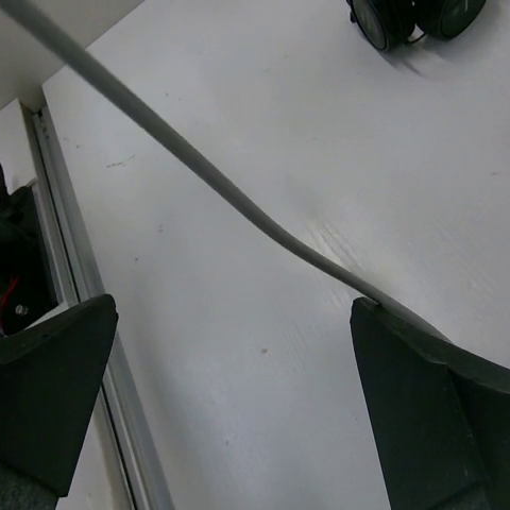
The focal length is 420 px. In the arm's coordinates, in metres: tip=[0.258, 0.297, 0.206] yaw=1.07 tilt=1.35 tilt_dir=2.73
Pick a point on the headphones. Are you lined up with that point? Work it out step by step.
Headphones: at (388, 21)
Spot straight below the gripper: (338, 384)
Offset right in the image ~ 0.082 m
Offset up in the image ~ 0.297 m
Image right, in the arm's axes = (cos(yaw), sin(yaw)) = (cos(1.07), sin(1.07)) = (0.480, 0.877)
Image up, in the arm's axes = (-sin(yaw), cos(yaw)) = (-0.877, 0.480)
Move = offset right * image right + offset up * image up = 0.082 * (0.480, 0.877) + 0.297 * (-0.877, 0.480) = (-0.221, 0.214) m
Goal = tip + move = (0.258, 0.297) + (-0.221, 0.214) = (0.037, 0.511) m
Length of the move = sqrt((-0.221)**2 + 0.214**2) = 0.308 m
Lined up (within 0.02 m)? 0.308 >= 0.02, so no
